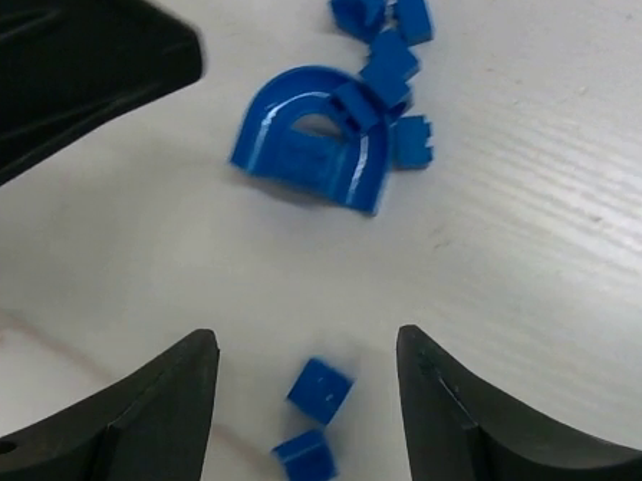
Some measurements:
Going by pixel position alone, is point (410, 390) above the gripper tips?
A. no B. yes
A
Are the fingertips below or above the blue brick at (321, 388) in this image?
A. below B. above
B
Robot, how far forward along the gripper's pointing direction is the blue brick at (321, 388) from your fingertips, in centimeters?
0.6 cm
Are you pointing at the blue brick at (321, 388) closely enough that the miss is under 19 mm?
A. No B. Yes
A
